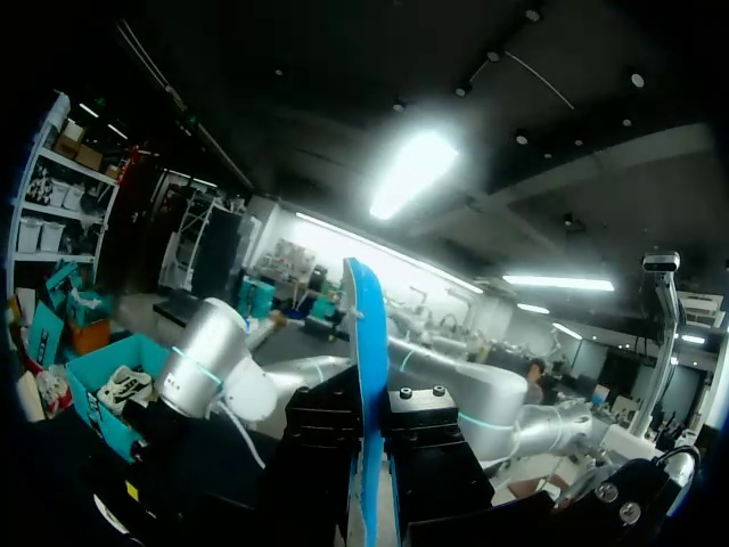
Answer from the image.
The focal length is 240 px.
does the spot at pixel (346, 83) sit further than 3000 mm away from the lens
nope

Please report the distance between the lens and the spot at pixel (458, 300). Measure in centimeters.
The spot at pixel (458, 300) has a depth from the camera of 574.5 cm.

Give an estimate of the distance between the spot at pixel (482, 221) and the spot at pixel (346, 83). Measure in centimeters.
Taking depth into account, the spot at pixel (482, 221) and the spot at pixel (346, 83) are 301.8 cm apart.

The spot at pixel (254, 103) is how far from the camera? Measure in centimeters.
In this image, the depth of the spot at pixel (254, 103) is roughly 233.4 cm.

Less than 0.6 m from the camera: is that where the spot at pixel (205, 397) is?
yep

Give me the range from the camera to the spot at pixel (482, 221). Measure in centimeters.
From the lens, the spot at pixel (482, 221) is about 371.0 cm away.

